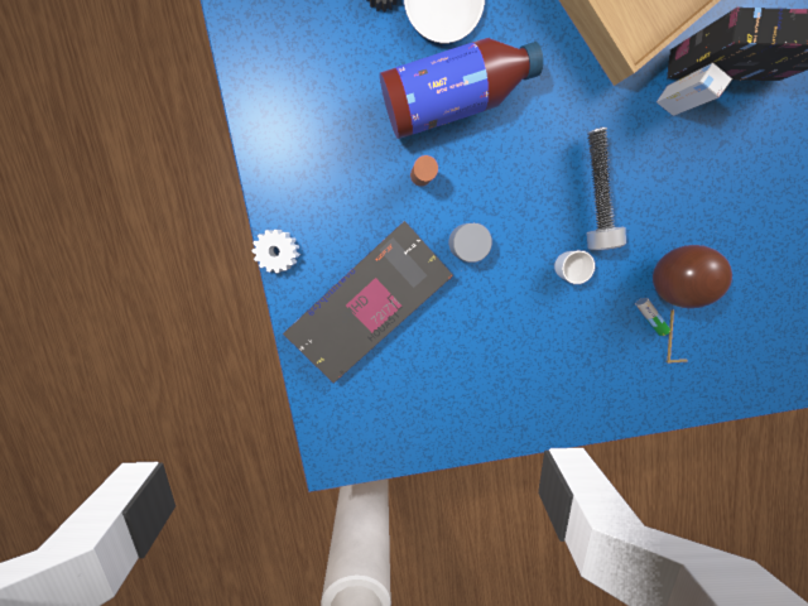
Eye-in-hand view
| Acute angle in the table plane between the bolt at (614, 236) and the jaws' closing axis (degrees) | 80 |
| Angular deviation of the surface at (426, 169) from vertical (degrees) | 90 |
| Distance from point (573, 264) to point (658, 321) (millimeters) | 123 |
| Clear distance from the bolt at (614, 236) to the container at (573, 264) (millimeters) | 7 |
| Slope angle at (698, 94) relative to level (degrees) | 90 |
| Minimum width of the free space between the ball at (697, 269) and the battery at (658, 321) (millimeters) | 12 |
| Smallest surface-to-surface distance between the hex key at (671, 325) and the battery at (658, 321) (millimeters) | 6 |
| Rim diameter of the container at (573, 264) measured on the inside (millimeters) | 34 |
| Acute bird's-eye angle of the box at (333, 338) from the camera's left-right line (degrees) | 42 |
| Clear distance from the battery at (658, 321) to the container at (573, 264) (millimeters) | 79 |
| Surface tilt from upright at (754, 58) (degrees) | 0 |
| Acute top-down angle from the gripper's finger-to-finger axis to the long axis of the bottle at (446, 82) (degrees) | 17 |
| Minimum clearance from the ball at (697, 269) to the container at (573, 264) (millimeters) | 70 |
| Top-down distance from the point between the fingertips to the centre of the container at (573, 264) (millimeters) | 225 |
